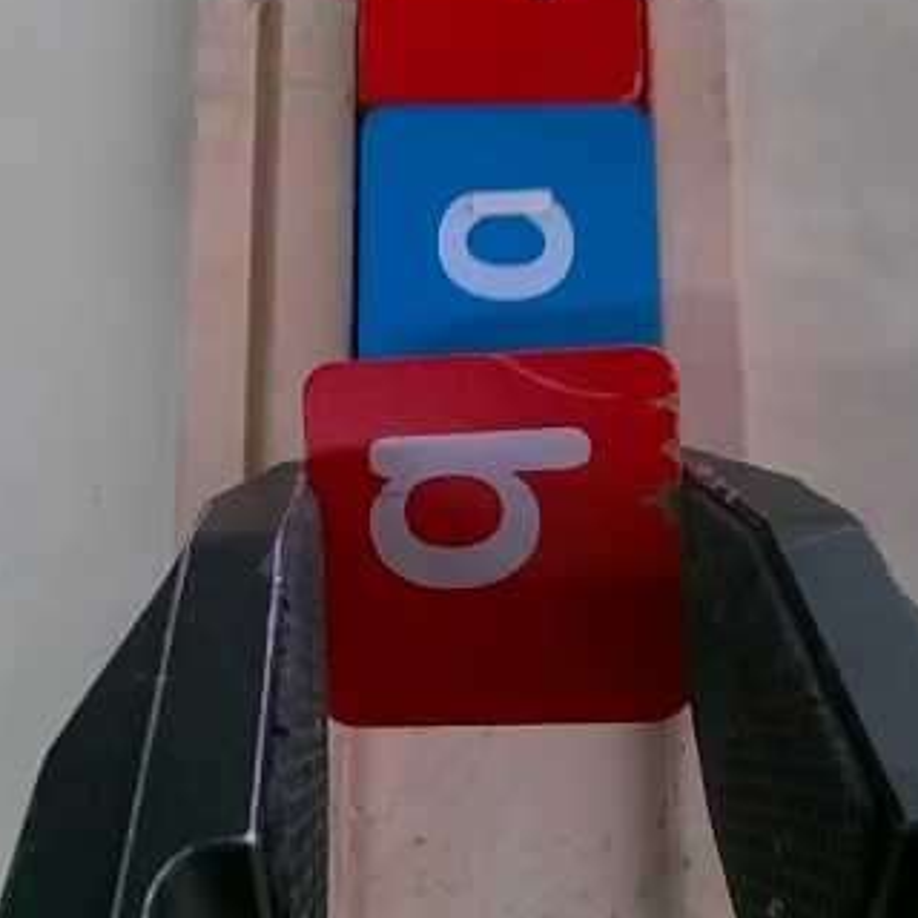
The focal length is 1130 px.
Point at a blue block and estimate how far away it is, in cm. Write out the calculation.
Pixel: (509, 216)
Edges: (360, 232), (655, 232)
Size in pixels = 655 - 360 = 295 px
True size: about 3.0 cm
Distance from the camera = focal length * true size / size in pixels = 1130 * 3.0 / 295 = 11.5 cm
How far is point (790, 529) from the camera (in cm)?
7.6
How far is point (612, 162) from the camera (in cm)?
11.7
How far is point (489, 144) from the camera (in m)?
0.118
